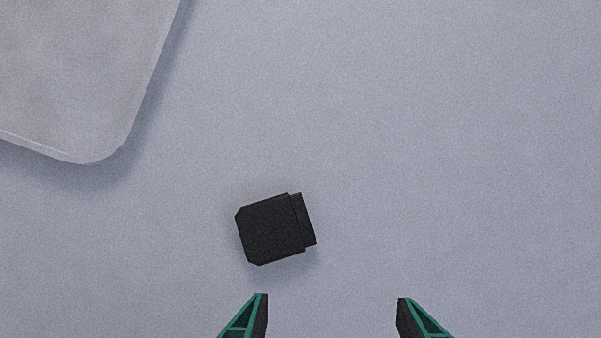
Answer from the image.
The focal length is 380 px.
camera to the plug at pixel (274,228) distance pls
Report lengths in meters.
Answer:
0.236
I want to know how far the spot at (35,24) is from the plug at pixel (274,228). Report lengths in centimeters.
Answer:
20.5
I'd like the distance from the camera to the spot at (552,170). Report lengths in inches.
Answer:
9.8
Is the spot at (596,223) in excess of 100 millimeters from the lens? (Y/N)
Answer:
Y.
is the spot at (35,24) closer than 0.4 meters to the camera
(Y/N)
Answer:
Y.
